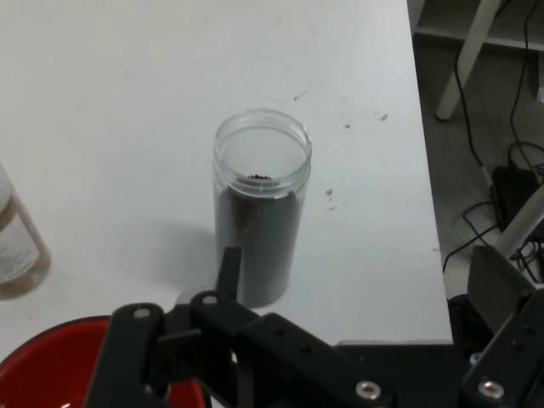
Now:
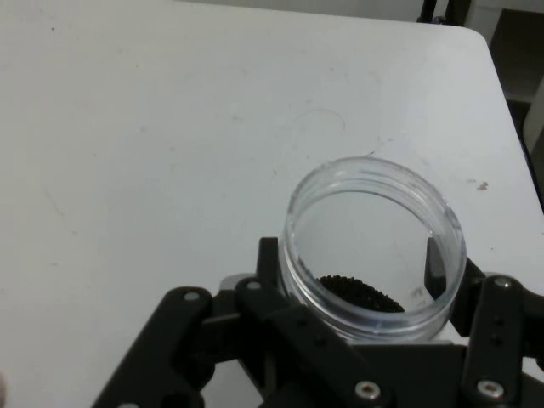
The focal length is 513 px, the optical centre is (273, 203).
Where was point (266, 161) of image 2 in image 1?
[223, 98]
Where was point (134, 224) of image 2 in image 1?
[126, 147]
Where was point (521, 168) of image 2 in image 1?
[413, 103]
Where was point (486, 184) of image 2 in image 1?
[386, 115]
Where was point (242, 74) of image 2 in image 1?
[204, 24]
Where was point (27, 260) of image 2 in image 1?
[50, 172]
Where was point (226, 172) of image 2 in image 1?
[193, 107]
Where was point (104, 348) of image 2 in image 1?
[113, 230]
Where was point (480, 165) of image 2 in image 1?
[384, 101]
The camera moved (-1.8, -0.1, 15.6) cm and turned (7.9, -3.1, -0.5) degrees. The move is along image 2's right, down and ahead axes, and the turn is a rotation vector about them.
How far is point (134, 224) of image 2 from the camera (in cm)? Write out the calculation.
Match in image 1: (126, 147)
Lens distortion: small
With the camera's turn undone = (126, 147) rotated by (-7.9, 3.1, 0.5) degrees = (157, 217)
Parallax in x = 157 - 134 = 23 px
Pixels from centre = 157 - 273 = -116 px
Depth = (focal length × move right - pixels from centre × move ahead) / parallax = (513 × (-1.8) - (-116) × 15.6) / 23 = (-923.4 - (-1809.6)) / 23 = 886.2 / 23 = 38.5 cm
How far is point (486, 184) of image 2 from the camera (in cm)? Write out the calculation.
Match in image 1: (386, 115)
Lens distortion: small
With the camera's turn undone = (386, 115) rotated by (-7.9, 3.1, 0.5) degrees = (414, 187)
Parallax in x = 414 - 486 = -72 px
Pixels from centre = 414 - 273 = 141 px
Depth = (focal length × move right - pixels from centre × move ahead) / parallax = (513 × (-1.8) - 141 × 15.6) / (-72) = (-923.4 - 2199.6) / (-72) = -3123 / (-72) = 43.4 cm
